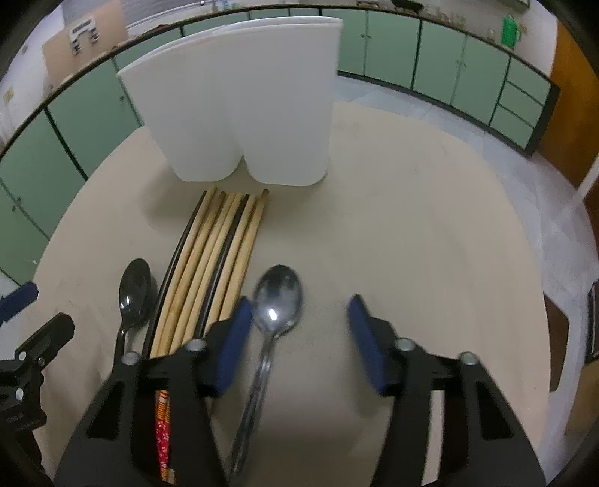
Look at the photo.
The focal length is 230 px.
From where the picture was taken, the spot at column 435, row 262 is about 134 millimeters away.
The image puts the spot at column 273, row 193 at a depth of 173 millimeters.
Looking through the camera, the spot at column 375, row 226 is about 152 millimeters away.
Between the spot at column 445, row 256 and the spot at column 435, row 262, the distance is 10 millimeters.
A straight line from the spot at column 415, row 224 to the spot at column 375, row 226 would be 32 millimeters long.
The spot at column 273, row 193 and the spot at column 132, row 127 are 1367 millimeters apart.
